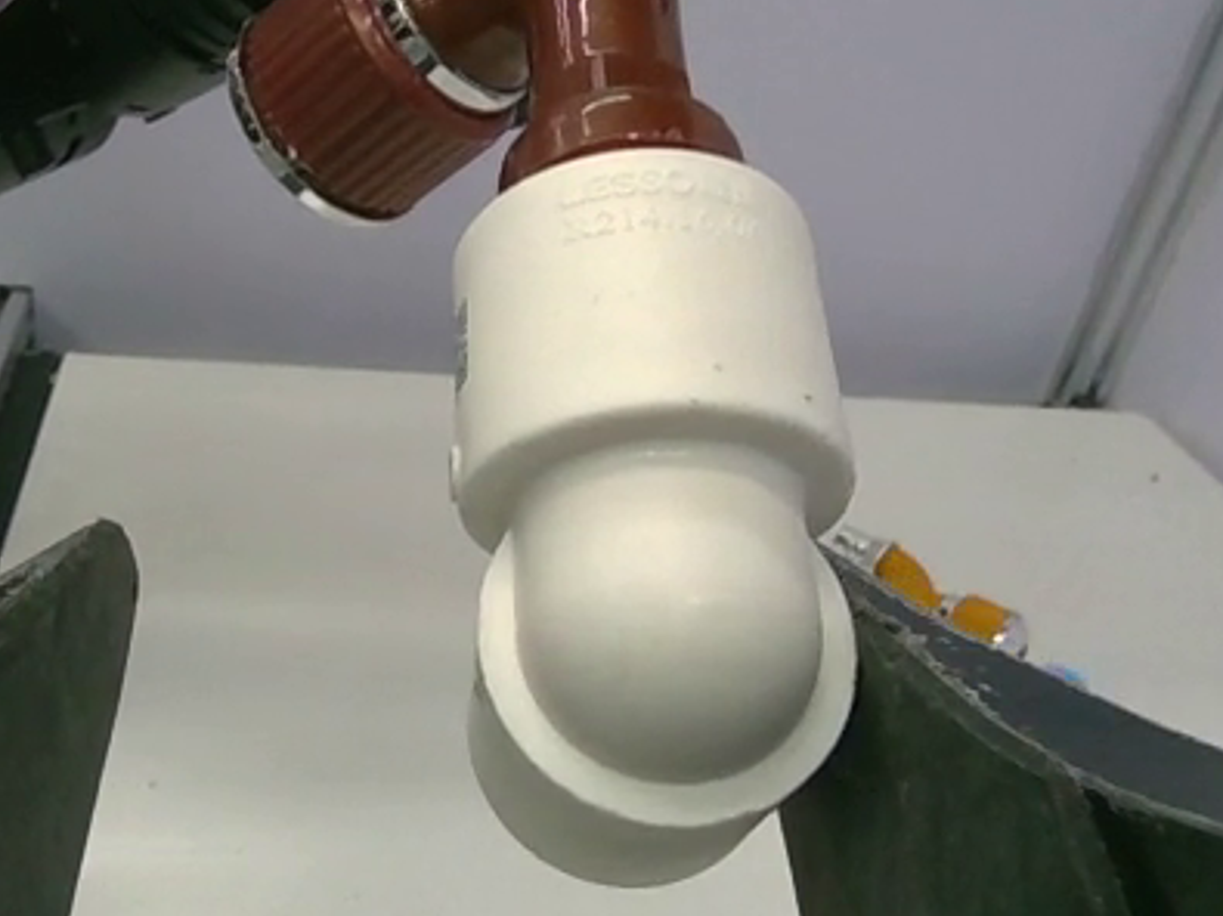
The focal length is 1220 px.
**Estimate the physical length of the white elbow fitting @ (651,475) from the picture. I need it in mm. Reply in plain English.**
The overall length of the white elbow fitting @ (651,475) works out to 65 mm.

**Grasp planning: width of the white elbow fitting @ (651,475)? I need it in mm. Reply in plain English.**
The width of the white elbow fitting @ (651,475) is 34 mm.

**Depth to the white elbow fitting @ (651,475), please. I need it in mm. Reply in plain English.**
The camera is separated from the white elbow fitting @ (651,475) by 101 mm.

